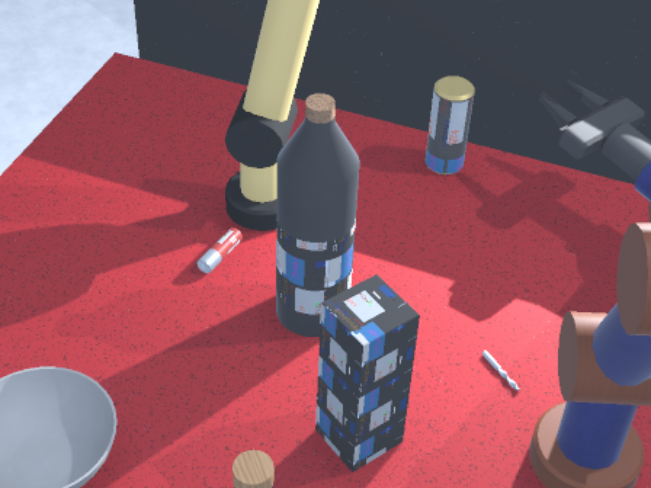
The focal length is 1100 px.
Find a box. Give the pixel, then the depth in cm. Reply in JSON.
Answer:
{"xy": [365, 371], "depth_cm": 104.9}

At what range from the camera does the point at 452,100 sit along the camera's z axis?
142.0cm

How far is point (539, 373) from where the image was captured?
4.152ft

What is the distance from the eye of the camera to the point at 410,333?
1059 mm

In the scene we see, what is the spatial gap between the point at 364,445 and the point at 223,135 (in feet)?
1.916

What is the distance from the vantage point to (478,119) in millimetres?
1644

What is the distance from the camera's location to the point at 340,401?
1.112 m

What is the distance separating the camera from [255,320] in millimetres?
1309

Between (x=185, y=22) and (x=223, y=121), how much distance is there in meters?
0.236

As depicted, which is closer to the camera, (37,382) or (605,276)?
(37,382)

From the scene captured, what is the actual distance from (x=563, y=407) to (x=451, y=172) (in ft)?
1.400

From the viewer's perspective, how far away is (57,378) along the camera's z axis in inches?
46.43

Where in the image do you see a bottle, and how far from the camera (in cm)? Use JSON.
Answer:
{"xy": [314, 217], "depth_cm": 115.9}

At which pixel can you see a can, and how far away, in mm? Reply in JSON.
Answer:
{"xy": [449, 124], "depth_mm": 1446}

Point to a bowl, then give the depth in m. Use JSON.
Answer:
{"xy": [35, 434], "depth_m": 1.176}

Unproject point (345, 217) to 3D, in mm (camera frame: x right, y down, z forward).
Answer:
(21, -29, 1176)

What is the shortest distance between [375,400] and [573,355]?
0.198 m

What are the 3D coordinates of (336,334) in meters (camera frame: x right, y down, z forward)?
(0.010, 0.087, 1.057)

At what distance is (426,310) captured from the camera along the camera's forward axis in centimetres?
133.0
